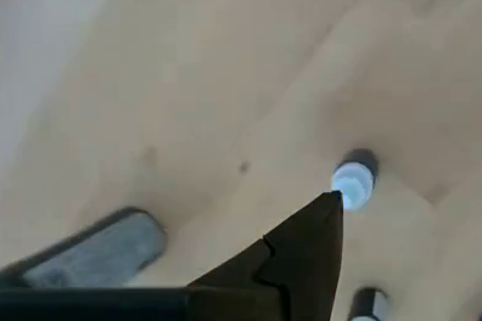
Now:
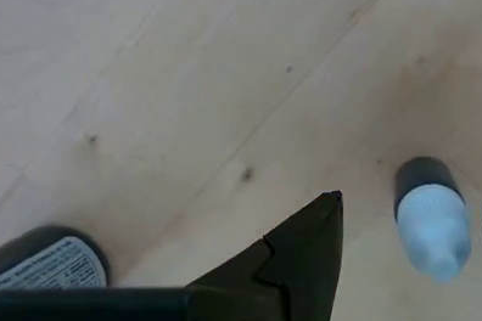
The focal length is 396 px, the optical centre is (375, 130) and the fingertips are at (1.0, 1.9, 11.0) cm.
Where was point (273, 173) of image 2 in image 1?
[262, 166]
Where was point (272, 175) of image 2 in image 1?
[261, 167]
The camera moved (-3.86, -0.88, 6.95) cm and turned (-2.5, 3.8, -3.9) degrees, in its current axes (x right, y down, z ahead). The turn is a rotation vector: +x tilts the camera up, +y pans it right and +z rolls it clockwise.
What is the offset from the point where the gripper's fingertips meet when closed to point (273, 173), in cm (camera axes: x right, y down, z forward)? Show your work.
Same point in image 1: (262, 166)
Lens distortion: small
With the camera's turn undone = (262, 166) rotated by (2.5, -3.8, 3.9) degrees = (232, 140)
Shift in x = 232 − 273 = -41 px
Pixels from centre = 232 − 375 = -143 px
Depth = (focal length × move right − pixels from centre × move ahead) / shift = (396 × (-3.86) − (-143) × 6.95) / (-41) = (-1528.56 − (-993.85)) / (-41) = -534.71 / (-41) = 13.0 cm
Right of the camera = (x − centre x) × depth / focal length = (273 − 375) × 13.0 / 396 = -3.3 cm
Down from the camera = (y − centre y) × depth / focal length = (173 − 130) × 13.0 / 396 = 1.4 cm
Offset = (right, down, depth) − fingertips = (-3.3, 1.4, 13.0) − (1.0, 1.9, 11.0) = (-4.3, -0.5, 2.0) cm
Between the fingers? no
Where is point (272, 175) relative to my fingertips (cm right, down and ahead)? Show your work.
Same point in image 1: (261, 167)
Lens distortion: small
With the camera's turn undone = (261, 167) rotated by (2.5, -3.8, 3.9) degrees = (231, 141)
Shift in x = 231 − 272 = -41 px
Pixels from centre = 231 − 375 = -144 px
Depth = (focal length × move right − pixels from centre × move ahead) / shift = (396 × (-3.86) − (-144) × 6.95) / (-41) = (-1528.56 − (-1000.8)) / (-41) = -527.76 / (-41) = 12.9 cm
Right of the camera = (x − centre x) × depth / focal length = (272 − 375) × 12.9 / 396 = -3.4 cm
Down from the camera = (y − centre y) × depth / focal length = (175 − 130) × 12.9 / 396 = 1.5 cm
Offset = (right, down, depth) − fingertips = (-3.4, 1.5, 12.9) − (1.0, 1.9, 11.0) = (-4.4, -0.4, 1.9) cm
Between the fingers? no
